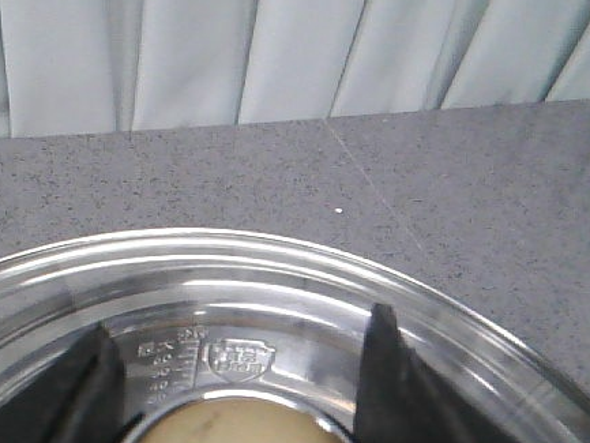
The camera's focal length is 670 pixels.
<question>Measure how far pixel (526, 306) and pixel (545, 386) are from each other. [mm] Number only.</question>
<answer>316</answer>
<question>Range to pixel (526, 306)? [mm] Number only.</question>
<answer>483</answer>
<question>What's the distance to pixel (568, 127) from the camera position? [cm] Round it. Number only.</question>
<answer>70</answer>
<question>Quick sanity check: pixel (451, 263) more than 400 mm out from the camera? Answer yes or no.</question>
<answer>Yes</answer>
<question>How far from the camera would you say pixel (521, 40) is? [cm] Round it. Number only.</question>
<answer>66</answer>
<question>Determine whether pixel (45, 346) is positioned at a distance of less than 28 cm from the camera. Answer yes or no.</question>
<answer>Yes</answer>
